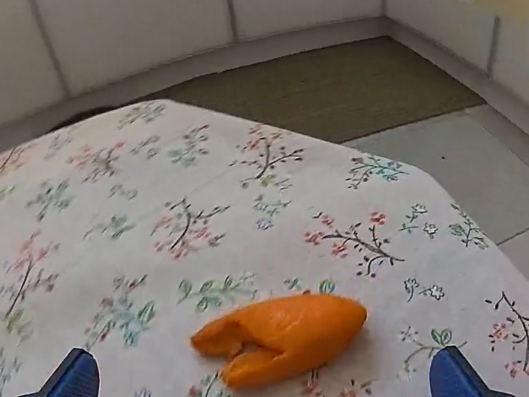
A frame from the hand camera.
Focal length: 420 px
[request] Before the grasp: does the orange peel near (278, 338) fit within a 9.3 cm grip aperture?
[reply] Yes.
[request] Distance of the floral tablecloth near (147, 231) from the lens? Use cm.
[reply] Approximately 25.9 cm.
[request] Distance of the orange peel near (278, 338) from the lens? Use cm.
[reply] Approximately 18.3 cm.
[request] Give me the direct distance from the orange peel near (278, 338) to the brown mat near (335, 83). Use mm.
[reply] Approximately 784 mm.
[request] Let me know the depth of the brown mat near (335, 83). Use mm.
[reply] Approximately 852 mm.
